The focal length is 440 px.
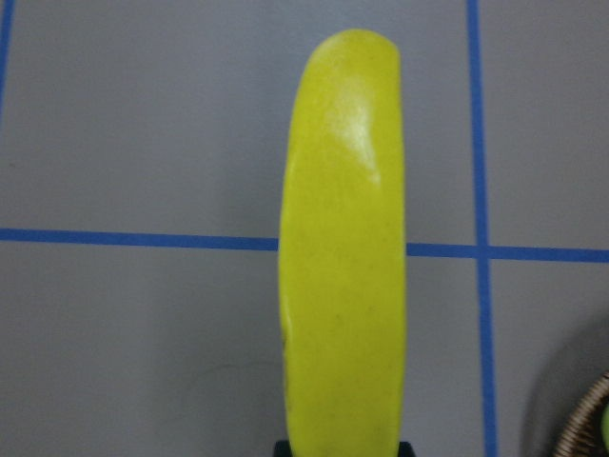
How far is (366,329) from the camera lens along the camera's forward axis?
0.114 m

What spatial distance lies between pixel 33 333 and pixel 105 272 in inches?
2.89

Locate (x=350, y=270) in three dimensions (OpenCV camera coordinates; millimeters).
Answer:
(12, 11, 112)

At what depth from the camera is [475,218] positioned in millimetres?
349

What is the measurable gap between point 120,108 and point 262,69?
0.406ft

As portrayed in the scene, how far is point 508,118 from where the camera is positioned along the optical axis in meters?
0.358

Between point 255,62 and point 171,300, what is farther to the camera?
point 255,62

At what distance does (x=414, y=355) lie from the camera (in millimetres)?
338

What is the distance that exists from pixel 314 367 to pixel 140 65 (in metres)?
0.342

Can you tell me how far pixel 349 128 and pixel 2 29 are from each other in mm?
412

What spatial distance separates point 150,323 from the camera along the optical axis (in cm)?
34.6

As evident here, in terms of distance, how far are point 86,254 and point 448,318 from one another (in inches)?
11.52

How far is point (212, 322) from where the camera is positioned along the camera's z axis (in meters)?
0.345

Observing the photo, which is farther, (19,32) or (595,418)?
(19,32)

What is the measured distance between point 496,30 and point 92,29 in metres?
0.344

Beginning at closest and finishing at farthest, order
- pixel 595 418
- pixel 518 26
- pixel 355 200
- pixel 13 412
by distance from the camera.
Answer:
pixel 355 200
pixel 595 418
pixel 13 412
pixel 518 26

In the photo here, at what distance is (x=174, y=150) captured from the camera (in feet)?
1.192

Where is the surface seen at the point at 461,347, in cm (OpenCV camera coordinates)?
(12.0, 9.3, 33.7)

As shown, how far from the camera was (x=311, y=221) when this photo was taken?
0.116 meters

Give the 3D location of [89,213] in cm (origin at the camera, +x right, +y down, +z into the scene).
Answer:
(-17.6, -1.1, 35.9)

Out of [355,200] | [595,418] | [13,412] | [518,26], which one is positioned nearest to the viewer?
[355,200]

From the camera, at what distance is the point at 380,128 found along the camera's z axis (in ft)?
0.378
